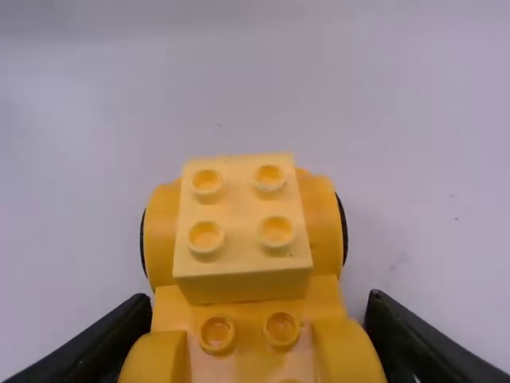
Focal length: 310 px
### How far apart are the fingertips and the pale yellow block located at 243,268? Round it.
approx. 0.03 m

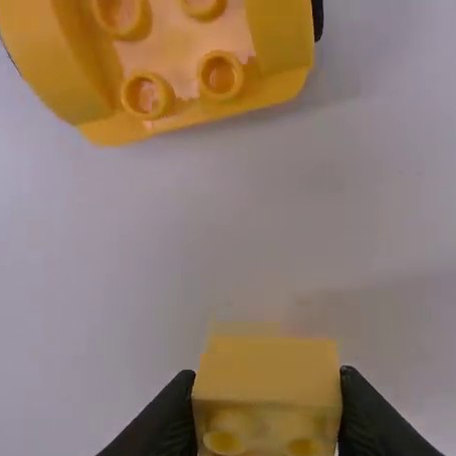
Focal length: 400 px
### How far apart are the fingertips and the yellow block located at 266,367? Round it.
approx. 0.01 m

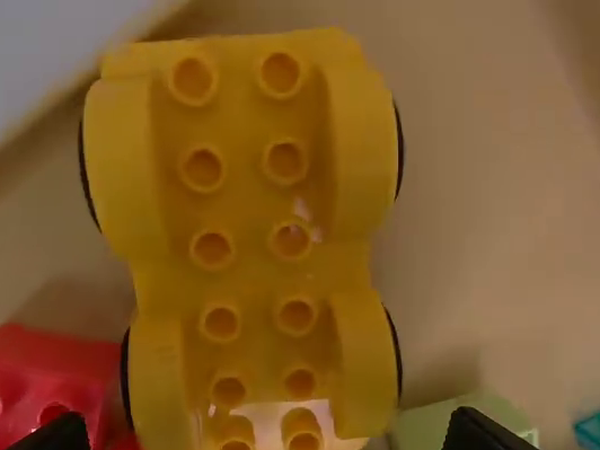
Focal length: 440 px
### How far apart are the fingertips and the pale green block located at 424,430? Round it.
approx. 0.05 m

